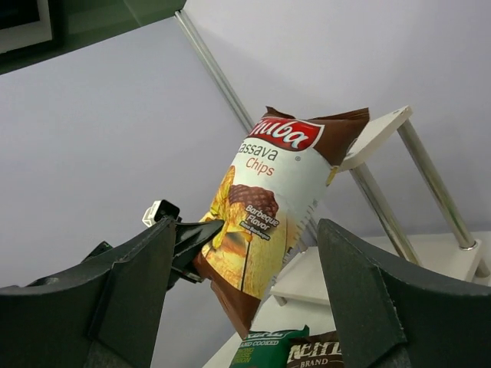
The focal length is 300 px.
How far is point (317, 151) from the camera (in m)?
0.334
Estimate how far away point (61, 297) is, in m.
0.061
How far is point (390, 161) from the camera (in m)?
0.744
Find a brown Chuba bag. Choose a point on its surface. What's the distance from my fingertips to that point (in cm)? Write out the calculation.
Where the fingertips would meet: at (244, 226), depth ≈ 14.9 cm
Brown Chuba bag: at (284, 166), depth ≈ 33.7 cm
Forward = object depth - fingertip depth = 33.7 - 14.9 = 18.8 cm
Right of the fingertips ≈ 4.2 cm
Down from the fingertips ≈ -4.2 cm
Straight-line distance = sqrt(forward^2 + right^2 + down^2) = sqrt(18.8^2 + 4.2^2 + (-4.2)^2) = 19.7 cm
